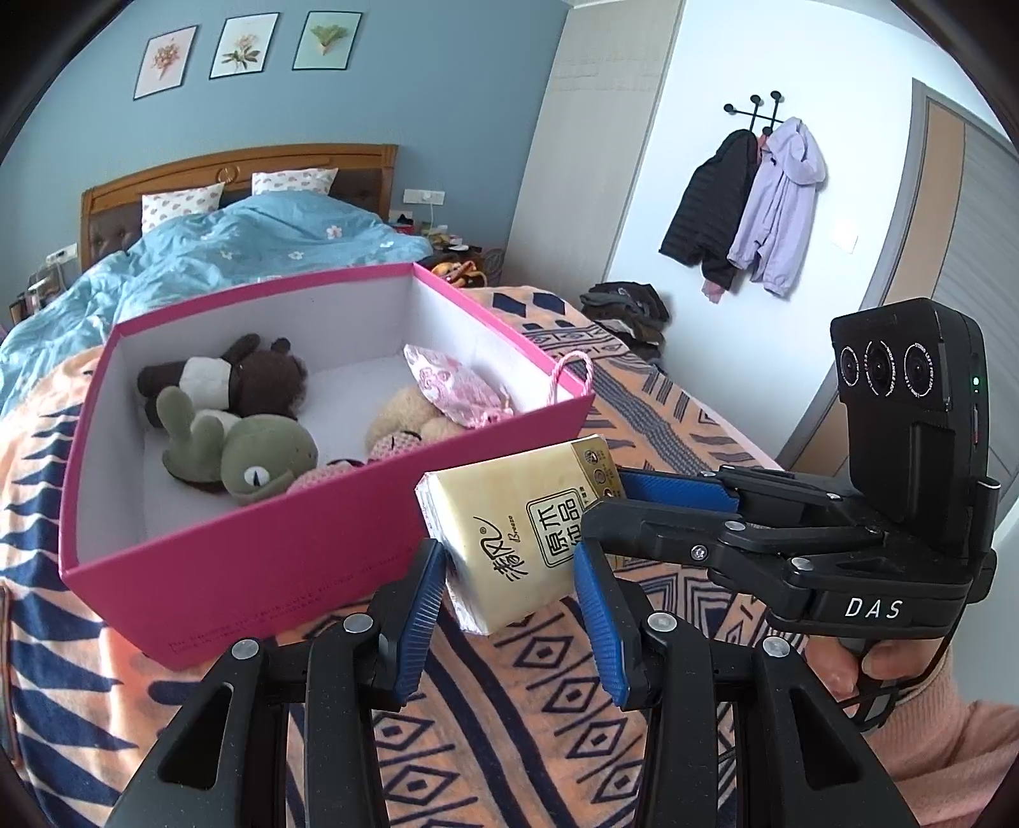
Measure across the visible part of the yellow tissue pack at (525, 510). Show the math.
Physical span ≈ 5.1 cm
Edges: (508, 456), (555, 601)
Span in the image = √((555 - 508)² + (601 - 456)²) = 152 px
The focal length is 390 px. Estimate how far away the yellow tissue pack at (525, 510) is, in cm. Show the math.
Depth = focal length × physical span / span in the image = 390 × 5.1 / 152 = 13.1 cm
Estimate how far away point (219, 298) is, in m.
0.24
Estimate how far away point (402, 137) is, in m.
1.55
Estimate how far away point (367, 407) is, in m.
0.33
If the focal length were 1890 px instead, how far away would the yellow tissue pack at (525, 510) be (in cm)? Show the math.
Depth = focal length × physical span / span in the image = 1890 × 5.1 / 152 = 63.4 cm
